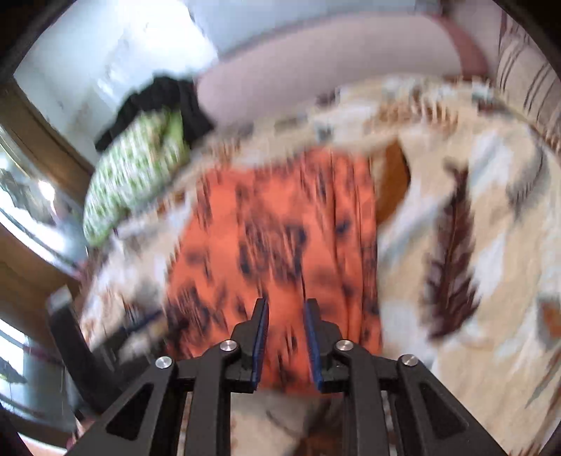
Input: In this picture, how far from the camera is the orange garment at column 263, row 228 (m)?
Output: about 0.209 m
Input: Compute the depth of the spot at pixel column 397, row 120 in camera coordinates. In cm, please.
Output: about 26.2 cm
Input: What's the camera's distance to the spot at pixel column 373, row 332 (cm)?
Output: about 12.8 cm
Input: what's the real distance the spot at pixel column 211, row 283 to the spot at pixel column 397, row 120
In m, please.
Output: about 0.347 m
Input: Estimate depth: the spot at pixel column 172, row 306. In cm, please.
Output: about 20.3 cm
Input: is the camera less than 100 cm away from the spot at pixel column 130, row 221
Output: yes
